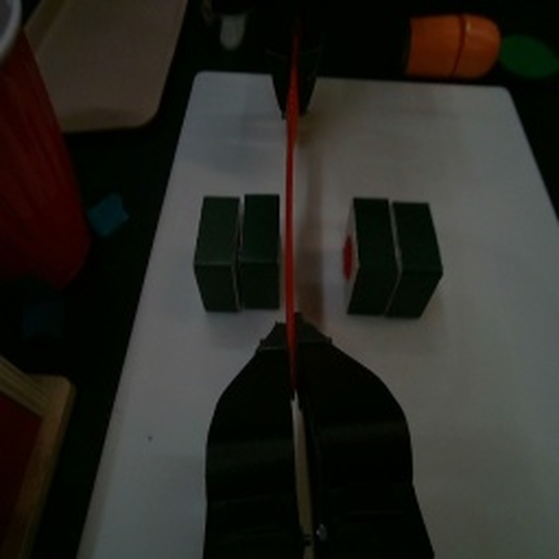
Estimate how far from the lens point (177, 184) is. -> 22.8cm or so.
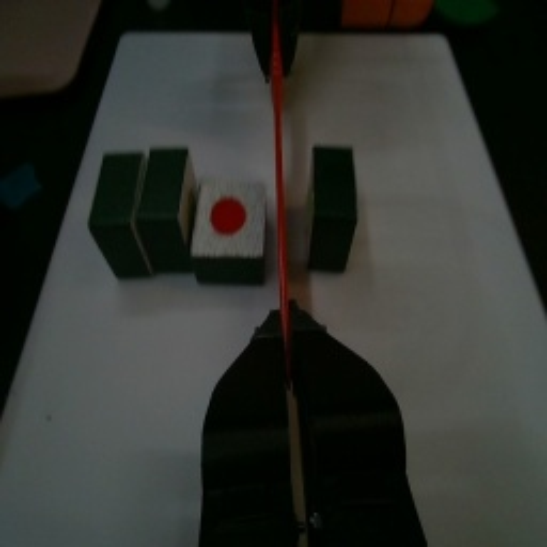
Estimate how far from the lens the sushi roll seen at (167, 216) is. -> 14.3cm or so.
